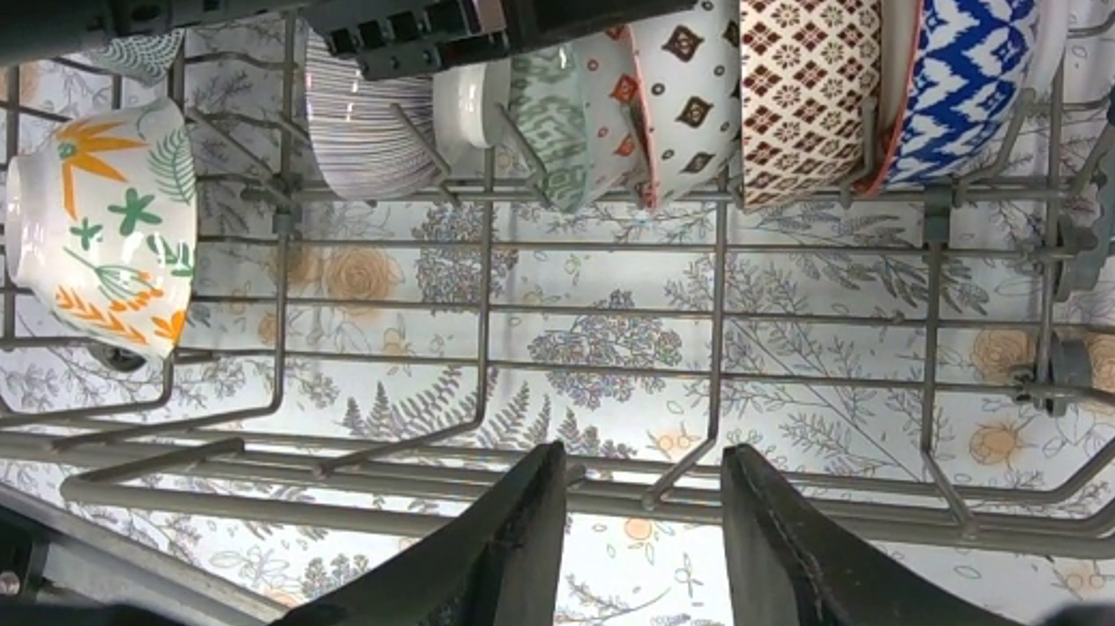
[INFO] the floral bowl @ (103, 221) grasp width: 8 cm
[INFO] camera proximity the floral bowl @ (103, 221) vs the blue-and-white bowl @ (961, 7): the blue-and-white bowl
